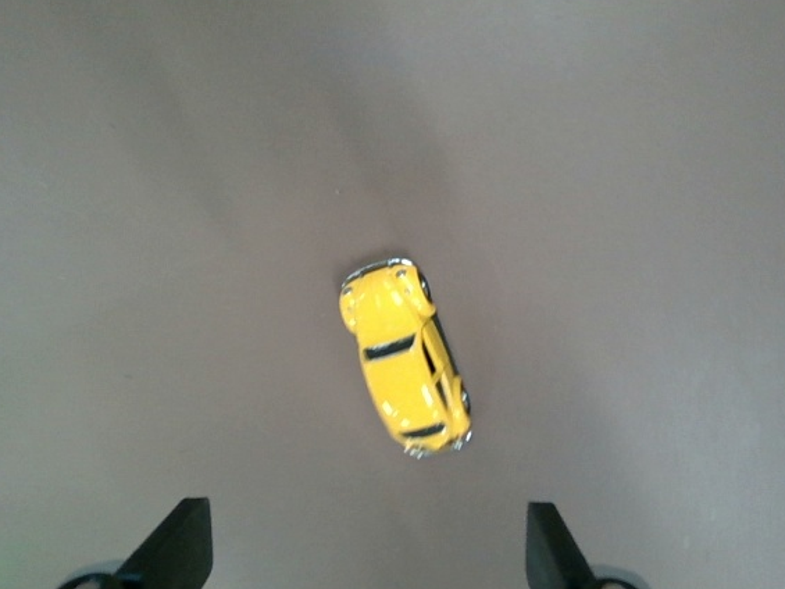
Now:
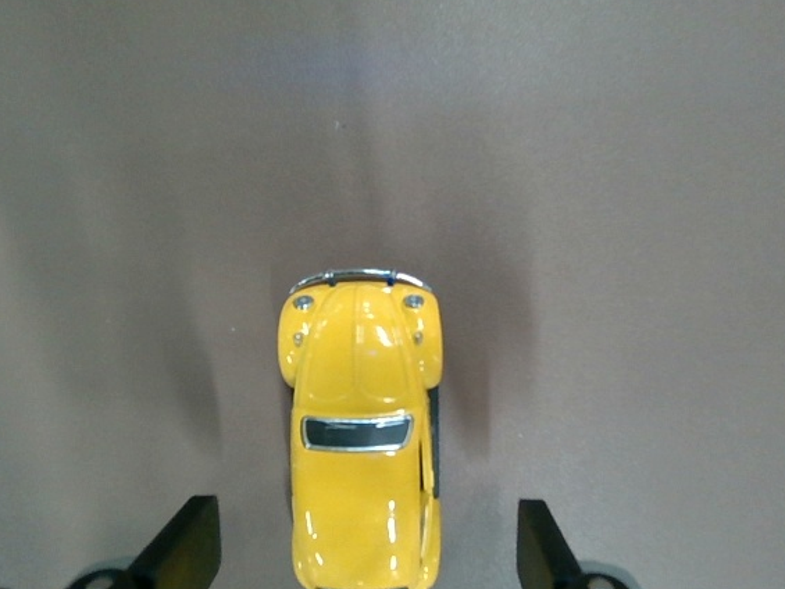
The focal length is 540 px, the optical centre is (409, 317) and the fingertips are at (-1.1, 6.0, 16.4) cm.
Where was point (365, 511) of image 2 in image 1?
[407, 386]
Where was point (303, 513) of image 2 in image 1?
[378, 395]
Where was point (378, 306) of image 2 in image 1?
[384, 281]
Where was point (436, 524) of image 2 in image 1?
[456, 388]
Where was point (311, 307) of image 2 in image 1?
[352, 292]
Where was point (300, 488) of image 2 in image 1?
[373, 383]
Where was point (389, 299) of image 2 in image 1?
[389, 276]
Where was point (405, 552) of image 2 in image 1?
[436, 404]
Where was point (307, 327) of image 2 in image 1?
[352, 302]
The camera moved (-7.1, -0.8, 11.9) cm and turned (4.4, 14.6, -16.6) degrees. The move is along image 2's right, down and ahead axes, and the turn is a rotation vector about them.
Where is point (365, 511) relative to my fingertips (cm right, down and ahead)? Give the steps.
Match in image 1: (407, 386)
Lens distortion: small
Without the rotation = (407, 386) rotated by (-4.4, -14.6, 16.6) degrees = (240, 408)
Shift in x = 240 - 365 = -125 px
Pixels from centre = 240 - 409 = -169 px
Depth = (focal length × move right - pixels from centre × move ahead) / shift = (540 × (-7.1) - (-169) × 11.9) / (-125) = (-3834 - (-2011.1)) / (-125) = -1822.9 / (-125) = 14.6 cm
Right of the camera = (x - centre x) × depth / focal length = (365 - 409) × 14.6 / 540 = -1.2 cm
Down from the camera = (y - centre y) × depth / focal length = (511 - 317) × 14.6 / 540 = 5.2 cm
From the fingertips = (right, down, depth) - fingertips = (-1.2, 5.2, 14.6) - (-1.1, 6.0, 16.4) = (-0.1, -0.8, -1.8) cm
Between the fingers? yes
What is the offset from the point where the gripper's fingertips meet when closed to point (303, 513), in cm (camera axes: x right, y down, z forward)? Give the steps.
Match in image 1: (378, 395)
Lens distortion: small
Without the rotation = (378, 395) rotated by (-4.4, -14.6, 16.6) degrees = (206, 409)
Shift in y = 409 - 513 = -104 px
Pixels from centre = 409 - 317 = 92 px
Depth = (focal length × move down - pixels from centre × move ahead) / shift = (540 × (-0.8) - 92 × 11.9) / (-104) = (-432 - 1094.8) / (-104) = -1526.8 / (-104) = 14.7 cm
Right of the camera = (x - centre x) × depth / focal length = (303 - 409) × 14.7 / 540 = -2.9 cm
Down from the camera = (y - centre y) × depth / focal length = (513 - 317) × 14.7 / 540 = 5.3 cm
From the fingertips = (right, down, depth) - fingertips = (-2.9, 5.3, 14.7) - (-1.1, 6.0, 16.4) = (-1.8, -0.7, -1.7) cm
Between the fingers? yes
